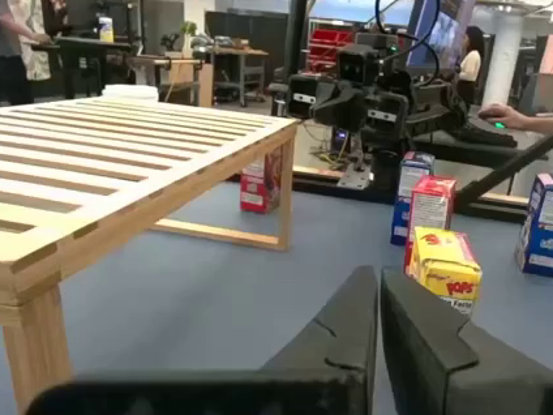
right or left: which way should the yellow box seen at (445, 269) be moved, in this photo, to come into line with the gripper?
left
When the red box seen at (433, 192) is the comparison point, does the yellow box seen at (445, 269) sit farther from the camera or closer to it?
closer
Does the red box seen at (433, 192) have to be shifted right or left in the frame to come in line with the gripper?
left
